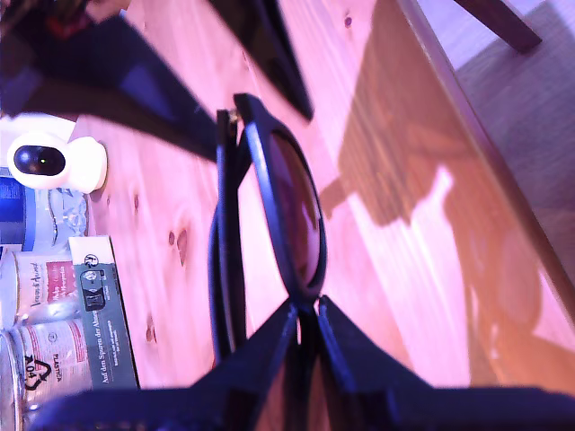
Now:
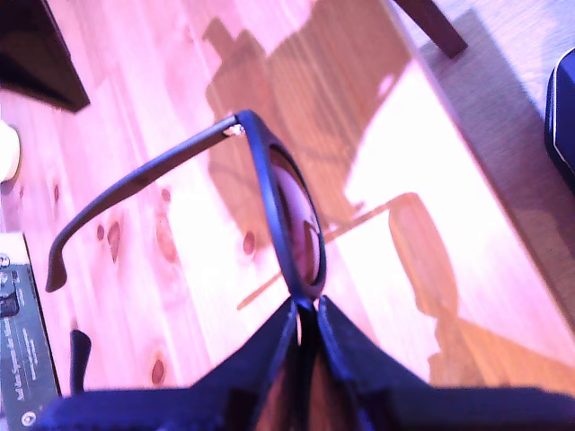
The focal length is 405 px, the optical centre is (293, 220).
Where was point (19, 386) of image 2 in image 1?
[104, 370]
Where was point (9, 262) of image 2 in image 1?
[97, 262]
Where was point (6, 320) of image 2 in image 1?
[95, 312]
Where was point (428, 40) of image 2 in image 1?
[495, 38]
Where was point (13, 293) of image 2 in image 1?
[101, 289]
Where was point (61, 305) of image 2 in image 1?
[139, 302]
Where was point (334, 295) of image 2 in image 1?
[369, 306]
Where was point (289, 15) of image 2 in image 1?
[331, 44]
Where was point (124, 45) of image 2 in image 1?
[191, 72]
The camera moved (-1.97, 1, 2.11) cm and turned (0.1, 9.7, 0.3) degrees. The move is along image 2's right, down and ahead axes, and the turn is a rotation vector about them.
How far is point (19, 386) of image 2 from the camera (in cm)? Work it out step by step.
Same point in image 1: (104, 370)
Lens distortion: small
Corrected for the turn = (104, 370) rotated by (-0.1, -9.7, -0.3) degrees = (13, 387)
Shift in x = 13 - 19 = -6 px, too small to triangulate
Depth ~ 42.7 cm
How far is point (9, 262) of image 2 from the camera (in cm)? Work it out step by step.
Same point in image 1: (97, 262)
Lens distortion: small
Corrected for the turn = (97, 262) rotated by (-0.1, -9.7, -0.3) degrees = (4, 269)
Shift in y = 269 - 262 = 7 px, too small to triangulate
Depth ~ 48.4 cm
